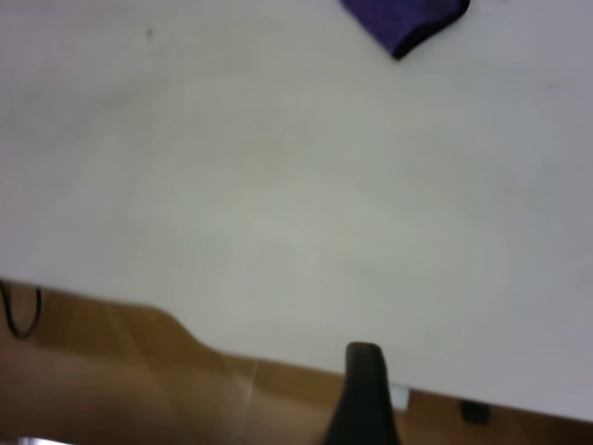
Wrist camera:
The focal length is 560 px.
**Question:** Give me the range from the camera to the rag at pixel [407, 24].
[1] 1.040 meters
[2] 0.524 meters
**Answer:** 2

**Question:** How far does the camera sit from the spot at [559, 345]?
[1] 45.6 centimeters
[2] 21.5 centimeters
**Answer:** 1

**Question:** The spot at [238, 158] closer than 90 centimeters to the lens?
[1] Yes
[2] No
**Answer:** 1

